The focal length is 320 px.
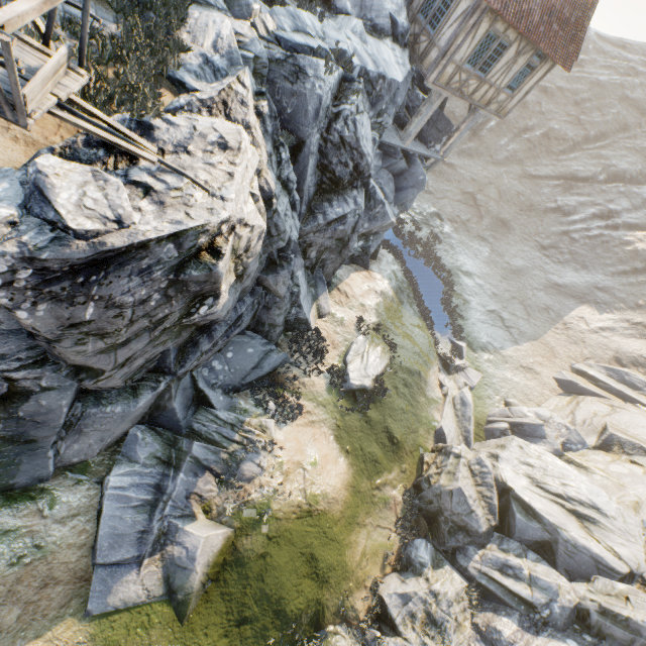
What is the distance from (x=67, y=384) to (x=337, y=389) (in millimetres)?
10142

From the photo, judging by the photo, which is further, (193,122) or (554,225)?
(554,225)

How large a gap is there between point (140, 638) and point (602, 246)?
135 feet

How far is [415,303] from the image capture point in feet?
73.0

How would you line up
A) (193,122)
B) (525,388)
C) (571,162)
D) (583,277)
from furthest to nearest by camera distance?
1. (571,162)
2. (583,277)
3. (525,388)
4. (193,122)

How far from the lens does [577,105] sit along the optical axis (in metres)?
37.9

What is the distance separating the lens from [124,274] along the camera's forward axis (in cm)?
427

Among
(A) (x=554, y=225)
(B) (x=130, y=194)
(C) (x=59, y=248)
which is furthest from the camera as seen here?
(A) (x=554, y=225)

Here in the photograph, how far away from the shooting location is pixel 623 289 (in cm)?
2914

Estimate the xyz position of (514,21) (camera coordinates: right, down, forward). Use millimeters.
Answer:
(7467, -11762, 12609)

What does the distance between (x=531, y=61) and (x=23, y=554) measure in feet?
80.8

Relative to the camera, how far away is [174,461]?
29.8 ft

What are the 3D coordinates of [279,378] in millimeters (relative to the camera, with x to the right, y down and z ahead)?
(-1693, 2121, 12453)

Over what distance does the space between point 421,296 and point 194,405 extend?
693 inches

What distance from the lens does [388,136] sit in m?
17.0

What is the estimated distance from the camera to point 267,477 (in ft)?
34.1

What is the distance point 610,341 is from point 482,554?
23.2 meters

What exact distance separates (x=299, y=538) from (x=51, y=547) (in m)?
6.28

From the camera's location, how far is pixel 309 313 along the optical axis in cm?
1353

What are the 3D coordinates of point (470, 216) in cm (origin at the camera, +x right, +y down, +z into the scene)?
(1377, -992, 3008)

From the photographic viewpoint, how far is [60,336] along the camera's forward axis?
14.7 ft

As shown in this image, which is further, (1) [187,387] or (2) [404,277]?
(2) [404,277]

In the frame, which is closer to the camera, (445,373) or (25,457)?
(25,457)
